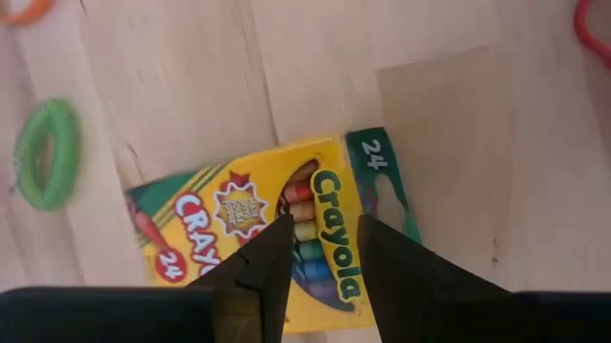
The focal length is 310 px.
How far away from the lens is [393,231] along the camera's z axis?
8.9cm

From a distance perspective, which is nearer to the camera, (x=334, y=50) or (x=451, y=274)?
(x=451, y=274)

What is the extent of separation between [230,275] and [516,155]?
0.112m

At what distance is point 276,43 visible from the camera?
0.430 ft

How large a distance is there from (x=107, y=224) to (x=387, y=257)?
0.525 feet

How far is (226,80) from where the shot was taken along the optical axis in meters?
0.139

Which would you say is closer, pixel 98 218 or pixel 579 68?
pixel 579 68

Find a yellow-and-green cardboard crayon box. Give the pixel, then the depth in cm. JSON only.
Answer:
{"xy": [221, 242], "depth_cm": 12.0}

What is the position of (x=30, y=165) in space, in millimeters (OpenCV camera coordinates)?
(-154, -5, 172)

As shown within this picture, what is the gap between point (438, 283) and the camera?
0.061 metres

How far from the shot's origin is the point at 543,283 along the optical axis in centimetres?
12.0

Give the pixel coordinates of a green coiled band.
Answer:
(43, 151)

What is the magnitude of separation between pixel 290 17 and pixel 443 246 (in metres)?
0.114

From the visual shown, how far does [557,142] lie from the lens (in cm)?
11.1

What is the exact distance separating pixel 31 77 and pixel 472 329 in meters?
0.226

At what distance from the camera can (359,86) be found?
125 mm

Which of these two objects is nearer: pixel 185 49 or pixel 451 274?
pixel 451 274

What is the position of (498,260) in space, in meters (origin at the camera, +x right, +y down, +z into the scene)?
(0.078, 0.035, 0.123)

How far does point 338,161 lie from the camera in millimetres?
105
